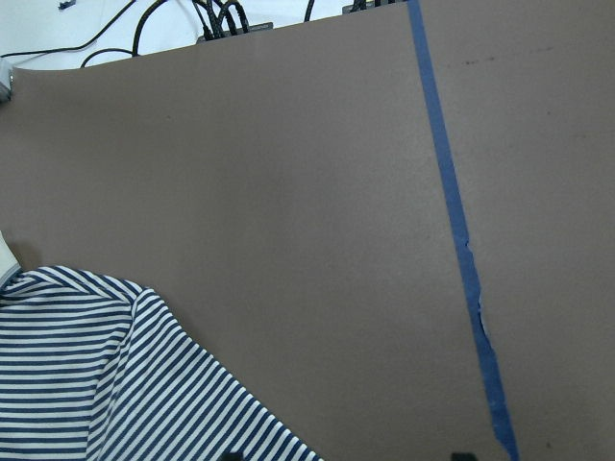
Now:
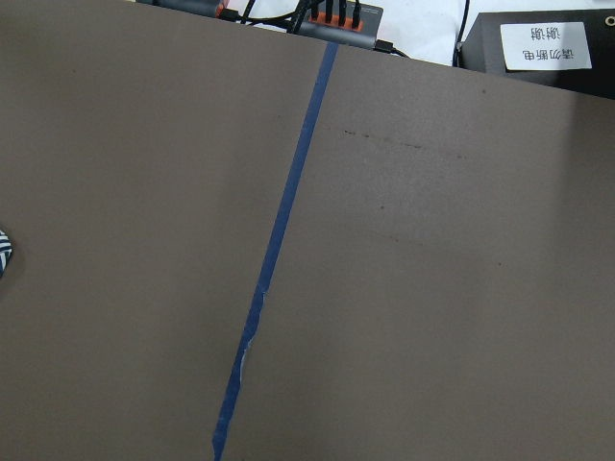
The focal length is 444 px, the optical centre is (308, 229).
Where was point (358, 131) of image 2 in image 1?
[481, 57]
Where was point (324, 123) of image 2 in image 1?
[441, 64]
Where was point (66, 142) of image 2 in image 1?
[184, 178]
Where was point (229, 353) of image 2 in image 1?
[461, 322]
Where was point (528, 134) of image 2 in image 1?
out of view
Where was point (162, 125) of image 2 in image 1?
[277, 127]
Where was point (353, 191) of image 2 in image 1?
[508, 109]
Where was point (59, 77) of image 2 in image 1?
[156, 126]
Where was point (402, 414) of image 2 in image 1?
out of view
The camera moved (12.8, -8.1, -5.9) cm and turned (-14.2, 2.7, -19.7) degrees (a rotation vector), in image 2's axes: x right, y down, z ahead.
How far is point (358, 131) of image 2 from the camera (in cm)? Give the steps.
In image 1: (481, 57)
Lens distortion: small
Corrected for the turn = (481, 57) rotated by (14.2, -2.7, 19.7) degrees = (548, -1)
Shift in x = 548 - 358 = 190 px
Pixels from centre = 548 - 308 = 240 px
Depth = (focal length * move right - pixels from centre * move ahead) / shift = (444 * 12.8 - 240 * (-5.9)) / 190 = (5683.2 - (-1416)) / 190 = 7099.2 / 190 = 37.4 cm
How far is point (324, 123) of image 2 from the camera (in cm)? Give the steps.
In image 1: (441, 64)
Lens distortion: small
Corrected for the turn = (441, 64) rotated by (14.2, -2.7, 19.7) degrees = (505, -10)
Shift in x = 505 - 324 = 181 px
Pixels from centre = 505 - 308 = 197 px
Depth = (focal length * move right - pixels from centre * move ahead) / shift = (444 * 12.8 - 197 * (-5.9)) / 181 = (5683.2 - (-1162.3)) / 181 = 6845.5 / 181 = 37.8 cm
